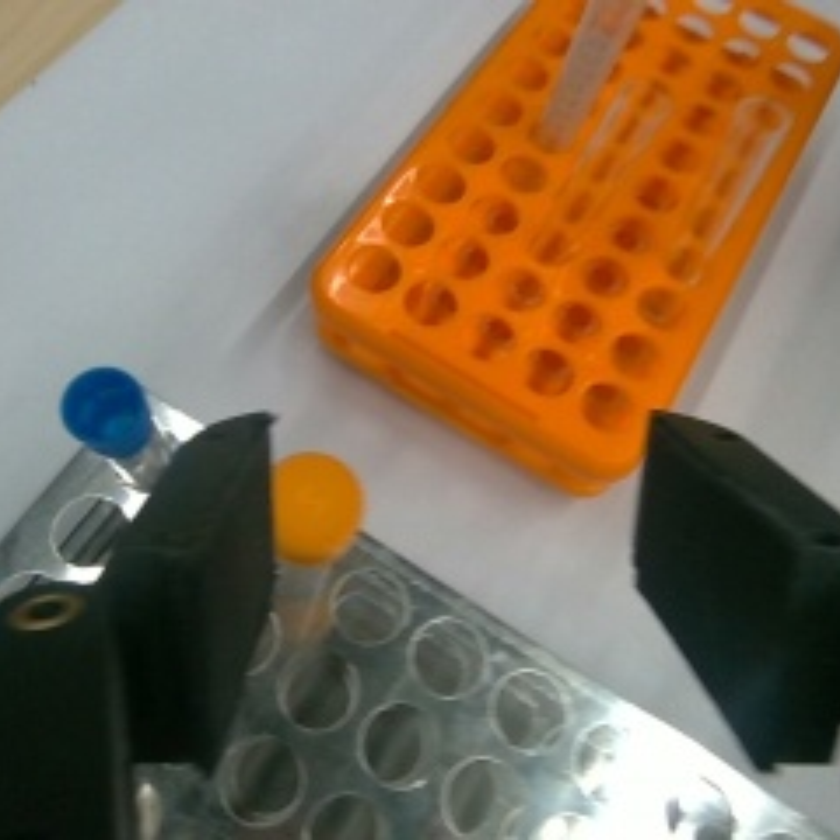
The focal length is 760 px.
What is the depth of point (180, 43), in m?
0.354
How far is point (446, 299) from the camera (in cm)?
26.1
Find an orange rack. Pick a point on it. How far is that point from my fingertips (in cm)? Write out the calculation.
Where the fingertips would meet: pixel (453, 470), depth ≈ 11.4 cm
Orange rack: pixel (530, 271), depth ≈ 26.3 cm
Ahead = object depth - fingertip depth = 26.3 - 11.4 = 14.9 cm
Right of the fingertips ≈ 3.9 cm
Down from the fingertips ≈ -5.9 cm
Distance = √(ahead² + right² + down²) = √(14.9² + 3.9² + (-5.9)²) = 16.5 cm
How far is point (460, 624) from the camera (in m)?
0.193
